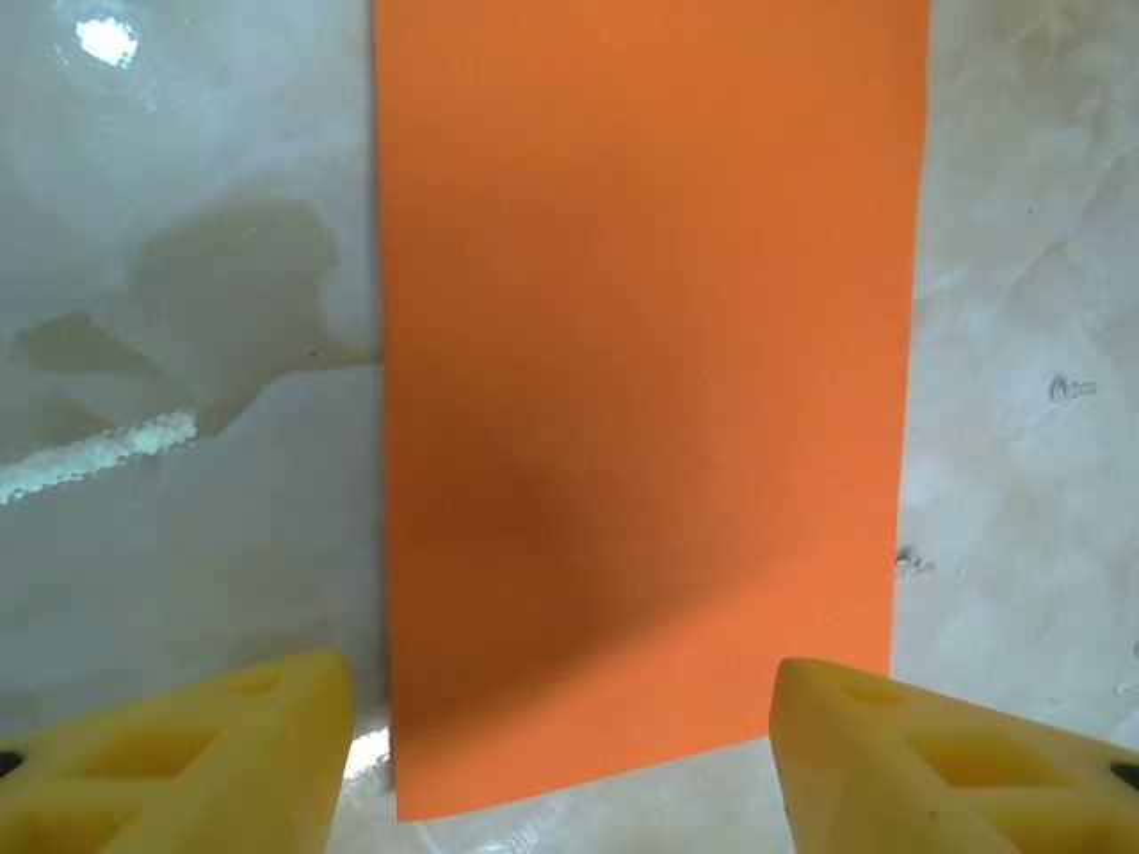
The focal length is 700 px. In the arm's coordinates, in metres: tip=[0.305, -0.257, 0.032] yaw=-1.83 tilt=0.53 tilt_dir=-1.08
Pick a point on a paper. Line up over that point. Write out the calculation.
Paper: at (641, 356)
Where the gripper would land: (519, 639)
Gap right in the picture ~ 0.020 m
Gap up in the picture ~ 0.045 m
Picture right, in the arm's axes = (cos(yaw), sin(yaw)) = (cos(-1.83), sin(-1.83)) = (-0.256, -0.967)
Picture up, in the arm's axes = (-sin(yaw), cos(yaw)) = (0.967, -0.256)
Move = gap right * picture right + gap up * picture up = 0.020 * (-0.256, -0.967) + 0.045 * (0.967, -0.256) = (0.038, -0.031) m
Goal = tip + move = (0.305, -0.257) + (0.038, -0.031) = (0.343, -0.288) m
Distance to move = sqrt(0.038**2 + (-0.031)**2) = 0.049 m
Lined up before moving (within 0.02 m)? 0.049 >= 0.02, so no
